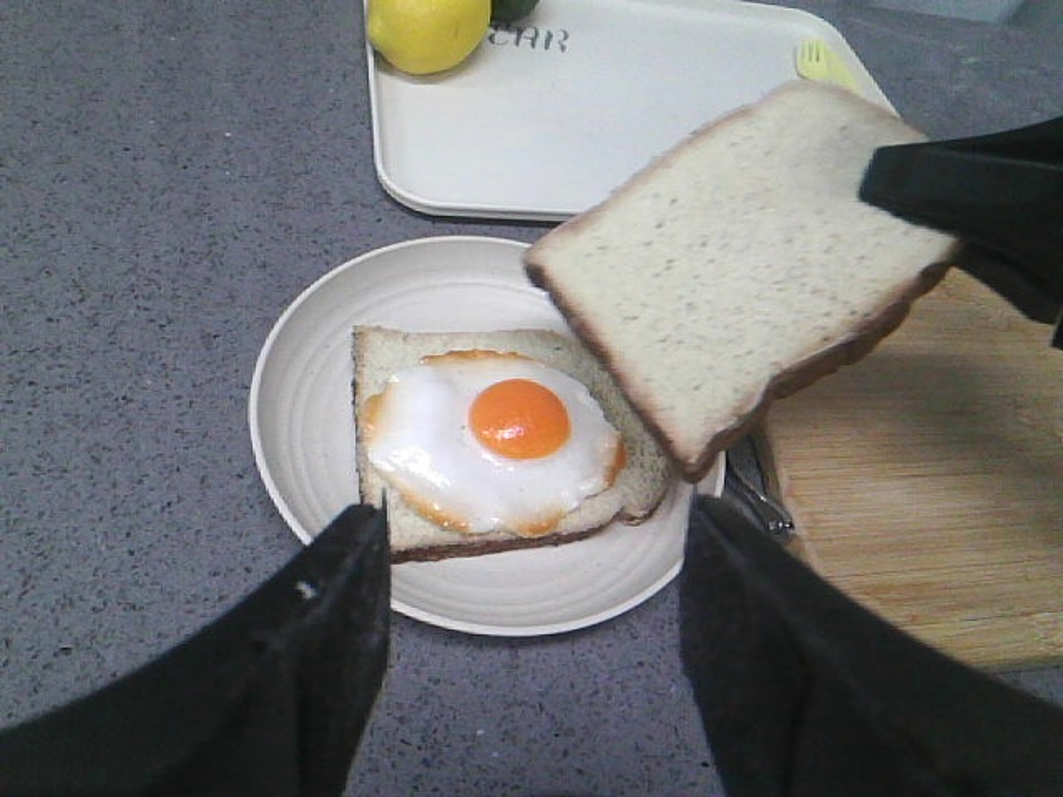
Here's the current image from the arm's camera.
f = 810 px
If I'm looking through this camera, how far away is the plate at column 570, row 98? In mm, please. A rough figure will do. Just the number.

538

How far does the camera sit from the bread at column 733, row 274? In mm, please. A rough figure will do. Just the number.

274

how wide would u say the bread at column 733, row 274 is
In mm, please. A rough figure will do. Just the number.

100

